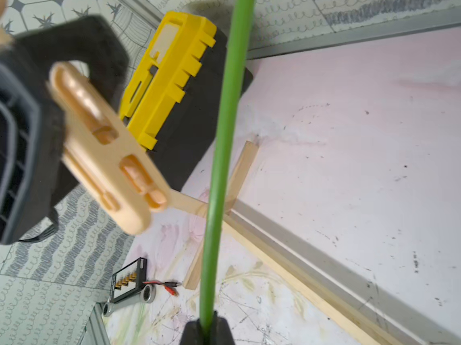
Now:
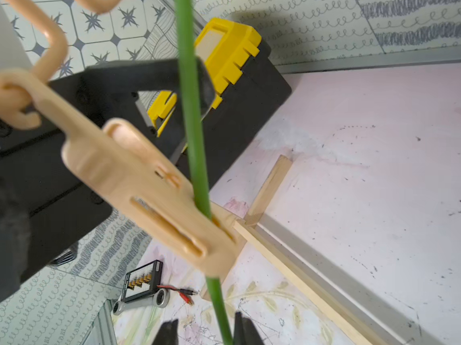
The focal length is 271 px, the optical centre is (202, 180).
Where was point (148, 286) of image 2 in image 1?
[134, 283]
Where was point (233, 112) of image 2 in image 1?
[197, 104]
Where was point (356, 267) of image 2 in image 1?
[320, 240]
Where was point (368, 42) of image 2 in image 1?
[318, 22]
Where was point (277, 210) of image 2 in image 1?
[248, 195]
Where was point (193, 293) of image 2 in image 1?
[177, 284]
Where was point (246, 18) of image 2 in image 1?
[201, 9]
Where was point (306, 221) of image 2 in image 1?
[274, 202]
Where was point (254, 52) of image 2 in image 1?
[211, 42]
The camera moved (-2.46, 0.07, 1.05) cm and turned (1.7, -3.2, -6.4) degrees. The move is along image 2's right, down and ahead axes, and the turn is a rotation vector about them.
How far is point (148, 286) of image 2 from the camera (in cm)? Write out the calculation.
In image 1: (134, 283)
Lens distortion: small, but non-square pixels can throw off triangulation
Depth ≈ 61.8 cm
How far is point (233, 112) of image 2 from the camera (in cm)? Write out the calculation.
In image 1: (197, 104)
Lens distortion: small, but non-square pixels can throw off triangulation
Depth ≈ 52.1 cm
